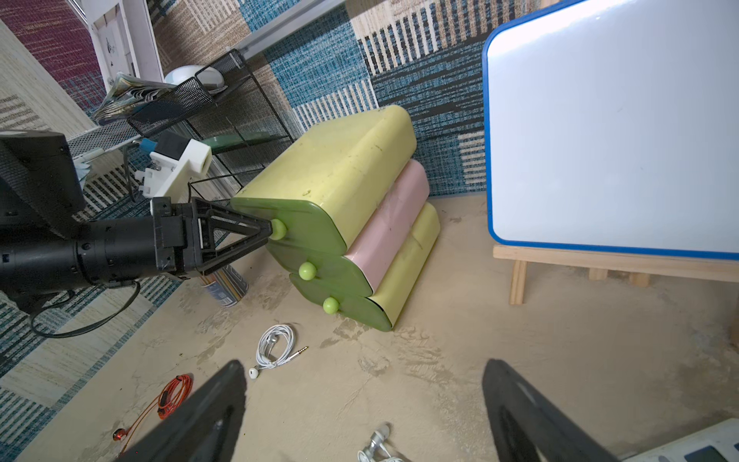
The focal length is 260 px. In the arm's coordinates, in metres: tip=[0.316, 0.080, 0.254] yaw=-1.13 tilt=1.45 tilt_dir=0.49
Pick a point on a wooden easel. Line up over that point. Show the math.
Wooden easel: at (640, 265)
Going straight down, the gripper lands: below the image
Offset right in the image ≈ 0.211 m
Offset up in the image ≈ 0.131 m
Image right, in the arm's axes = (cos(yaw), sin(yaw)) = (cos(-1.13), sin(-1.13)) = (0.427, -0.904)
Image up, in the arm's axes = (-sin(yaw), cos(yaw)) = (0.904, 0.427)
Move = offset right × image right + offset up × image up = 0.211 × (0.427, -0.904) + 0.131 × (0.904, 0.427) = (0.209, -0.135) m
Target = tip + move = (0.316, 0.080) + (0.209, -0.135) = (0.525, -0.055) m
Length of the move = √(0.209² + (-0.135)²) = 0.249 m
Already lined up (within 0.02 m)? 0.249 ≥ 0.02, so no
